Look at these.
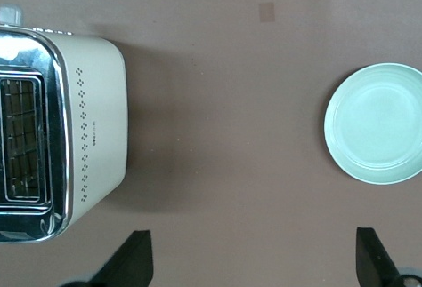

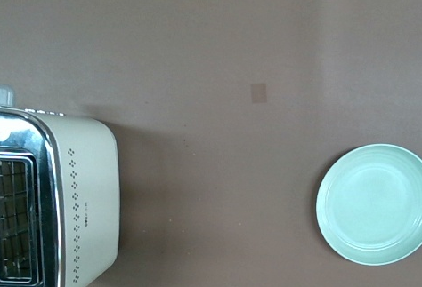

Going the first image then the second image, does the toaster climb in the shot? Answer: no
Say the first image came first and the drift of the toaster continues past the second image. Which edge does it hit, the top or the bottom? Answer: the bottom
